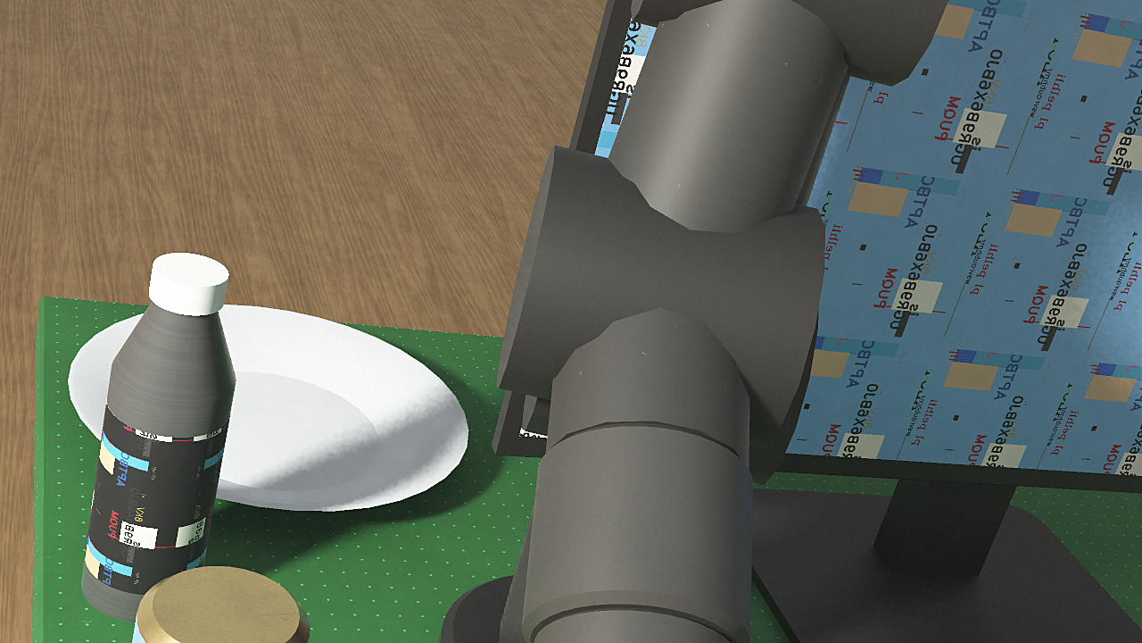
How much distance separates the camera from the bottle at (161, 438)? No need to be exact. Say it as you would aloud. twenty-five inches
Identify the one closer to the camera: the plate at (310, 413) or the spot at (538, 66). the plate at (310, 413)
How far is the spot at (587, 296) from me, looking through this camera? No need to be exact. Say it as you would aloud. twenty inches
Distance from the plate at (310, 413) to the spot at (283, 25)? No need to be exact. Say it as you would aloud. one hundred twenty-seven inches
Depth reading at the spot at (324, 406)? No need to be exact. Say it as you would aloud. thirty-five inches
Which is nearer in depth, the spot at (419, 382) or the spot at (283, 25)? the spot at (419, 382)
